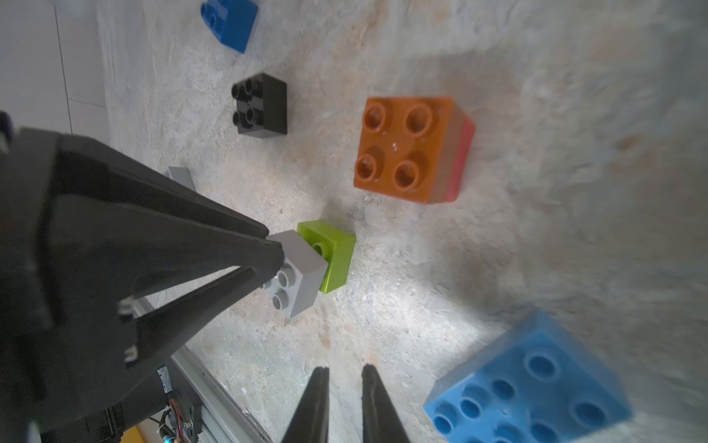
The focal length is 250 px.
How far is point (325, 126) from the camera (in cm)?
15.9
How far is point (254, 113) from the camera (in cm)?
16.3
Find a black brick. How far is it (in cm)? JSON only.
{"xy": [260, 104], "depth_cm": 16.5}
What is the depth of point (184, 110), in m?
0.277
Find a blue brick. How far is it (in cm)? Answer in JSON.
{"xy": [230, 23], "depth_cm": 18.2}
